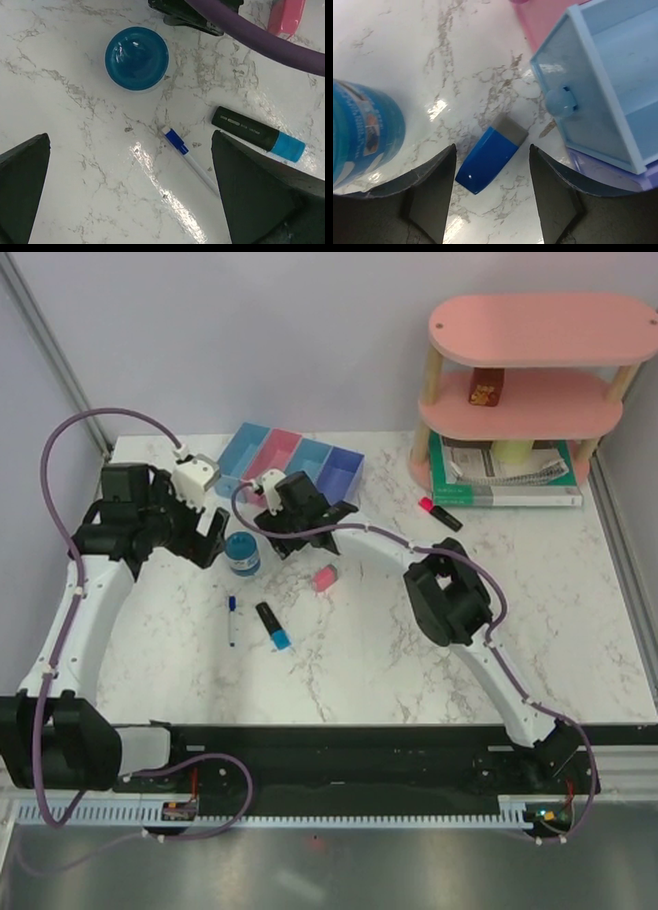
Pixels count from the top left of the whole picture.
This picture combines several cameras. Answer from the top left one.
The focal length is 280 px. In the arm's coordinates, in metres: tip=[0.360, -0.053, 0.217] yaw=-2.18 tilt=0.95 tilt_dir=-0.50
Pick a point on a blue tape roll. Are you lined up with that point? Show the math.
Blue tape roll: pixel (135, 59)
Spot straight below the gripper: (156, 129)
Offset right in the picture ≈ -0.014 m
Offset up in the picture ≈ 0.071 m
Picture right, in the arm's axes = (cos(yaw), sin(yaw)) = (cos(-2.18), sin(-2.18)) = (-0.572, -0.820)
Picture up, in the arm's axes = (-sin(yaw), cos(yaw)) = (0.820, -0.572)
Move = offset right × picture right + offset up × picture up = -0.014 × (-0.572, -0.820) + 0.071 × (0.820, -0.572) = (0.066, -0.029) m
New position = tip + move = (0.360, -0.053) + (0.066, -0.029) = (0.426, -0.082) m
Length of the move = √(0.066² + (-0.029)²) = 0.072 m
Lined up (within 0.02 m)? 0.072 ≥ 0.02, so no
